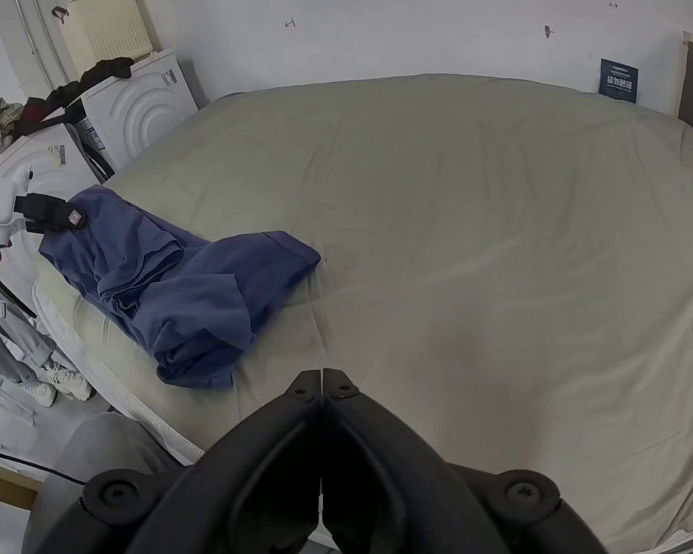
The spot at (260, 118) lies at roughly 0.771 meters from the camera.
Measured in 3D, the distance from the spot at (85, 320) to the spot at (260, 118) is 0.713 meters.
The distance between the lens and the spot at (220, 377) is 0.275 meters.
